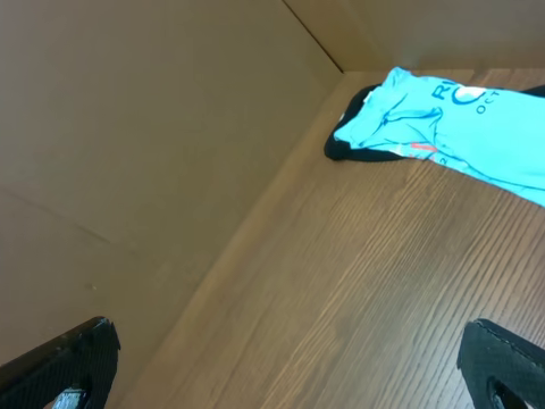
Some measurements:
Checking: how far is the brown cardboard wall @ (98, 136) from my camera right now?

72 cm

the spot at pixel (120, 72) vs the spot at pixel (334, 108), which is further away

the spot at pixel (334, 108)

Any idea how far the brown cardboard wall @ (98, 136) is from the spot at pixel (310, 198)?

44 cm

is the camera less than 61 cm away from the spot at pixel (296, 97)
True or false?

false

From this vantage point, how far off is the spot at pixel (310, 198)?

80 cm

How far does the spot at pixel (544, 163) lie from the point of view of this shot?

47 cm

